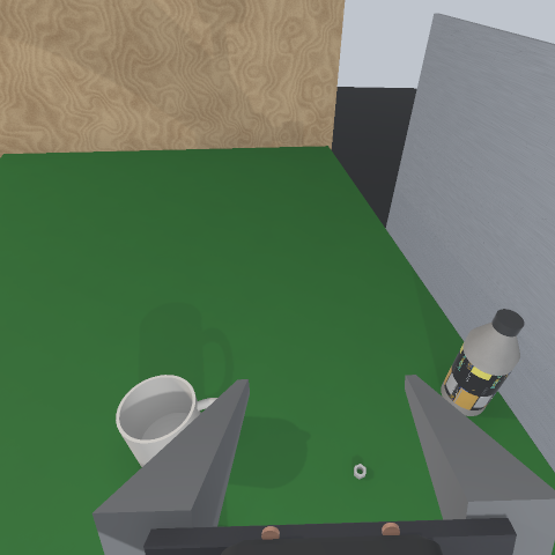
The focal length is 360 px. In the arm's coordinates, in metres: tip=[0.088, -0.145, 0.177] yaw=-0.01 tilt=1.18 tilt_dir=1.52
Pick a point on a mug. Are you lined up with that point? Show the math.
Mug: pixel (157, 414)
Going straight down, the gripper lands at: (305, 532)
Offset right in the image ≈ -0.180 m
Offset up in the image ≈ 0.116 m
Image right, in the arm's axes = (cos(yaw), sin(yaw)) = (cos(-0.01), sin(-0.01)) = (1.000, -0.010)
Image up, in the arm's axes = (-sin(yaw), cos(yaw)) = (0.010, 1.000)
Move = offset right × image right + offset up × image up = -0.180 × (1.000, -0.010) + 0.116 × (0.010, 1.000) = (-0.179, 0.118) m
New position = tip + move = (0.088, -0.145) + (-0.179, 0.118) = (-0.091, -0.027) m
Distance to move = √((-0.179)² + 0.118²) = 0.214 m
Lined up (within 0.02 m)? 0.214 ≥ 0.02, so no
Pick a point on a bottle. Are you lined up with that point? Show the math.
Bottle: pixel (483, 363)
Going straight down, the gripper lands at: (305, 532)
Offset right in the image ≈ 0.196 m
Offset up in the image ≈ 0.136 m
Image right, in the arm's axes = (cos(yaw), sin(yaw)) = (cos(-0.01), sin(-0.01)) = (1.000, -0.010)
Image up, in the arm's axes = (-sin(yaw), cos(yaw)) = (0.010, 1.000)
Move = offset right × image right + offset up × image up = 0.196 × (1.000, -0.010) + 0.136 × (0.010, 1.000) = (0.197, 0.134) m
New position = tip + move = (0.088, -0.145) + (0.197, 0.134) = (0.285, -0.011) m
Distance to move = √(0.197² + 0.134²) = 0.238 m
Lined up (within 0.02 m)? 0.238 ≥ 0.02, so no
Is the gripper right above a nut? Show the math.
Nut: pixel (360, 467)
Going straight down, the gripper lands at: (305, 532)
Offset right in the image ≈ 0.061 m
Offset up in the image ≈ 0.062 m
Image right, in the arm's axes = (cos(yaw), sin(yaw)) = (cos(-0.01), sin(-0.01)) = (1.000, -0.010)
Image up, in the arm's axes = (-sin(yaw), cos(yaw)) = (0.010, 1.000)
Move = offset right × image right + offset up × image up = 0.061 × (1.000, -0.010) + 0.062 × (0.010, 1.000) = (0.062, 0.061) m
New position = tip + move = (0.088, -0.145) + (0.062, 0.061) = (0.150, -0.084) m
Distance to move = √(0.062² + 0.061²) = 0.087 m
Lined up (within 0.02 m)? 0.087 ≥ 0.02, so no
